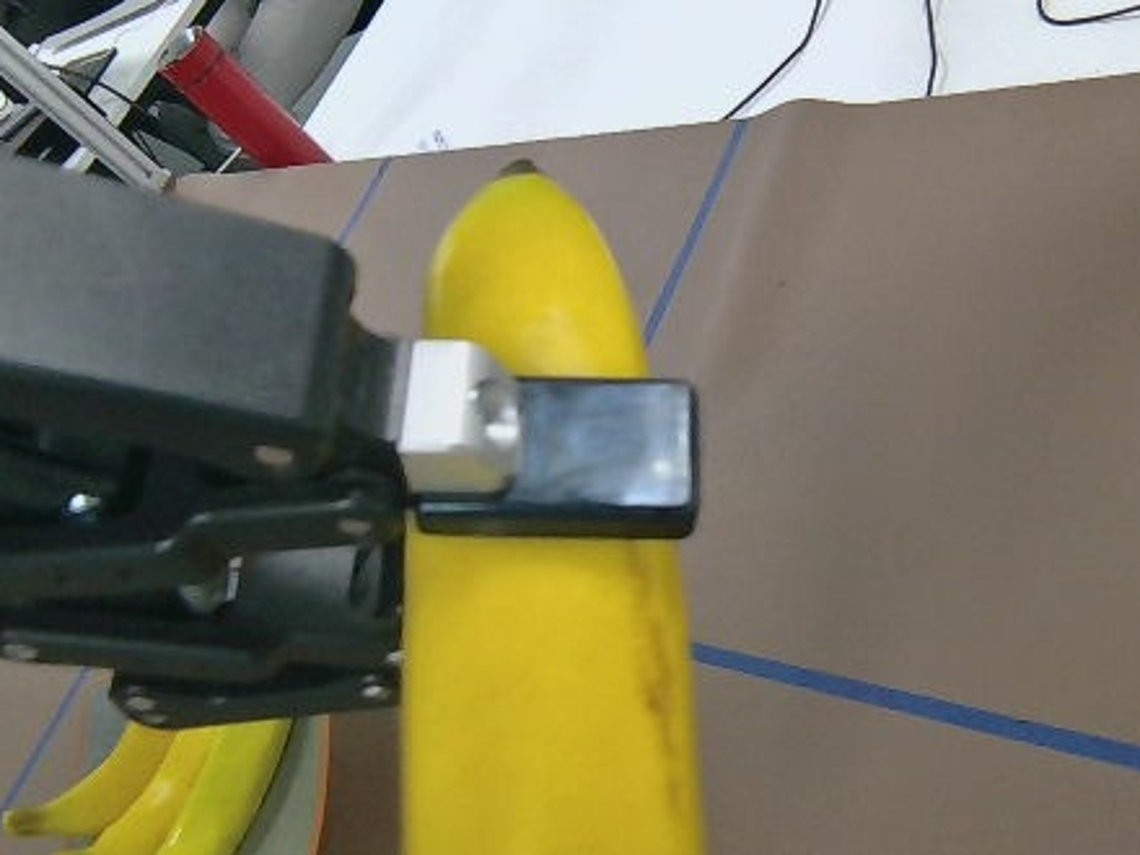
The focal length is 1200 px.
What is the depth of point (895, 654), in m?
0.59
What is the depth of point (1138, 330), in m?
0.61
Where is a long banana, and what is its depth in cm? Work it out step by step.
Pixel: (239, 770)
Opposite edges: (181, 813), (240, 845)
Size in pixels = sqrt((240 - 181)**2 + (845 - 813)**2) = 67 px
Physical size ~ 3.9 cm
Depth = focal length * physical size / size in pixels = 1200 * 3.9 / 67 = 69.9 cm
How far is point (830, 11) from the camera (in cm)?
107.9
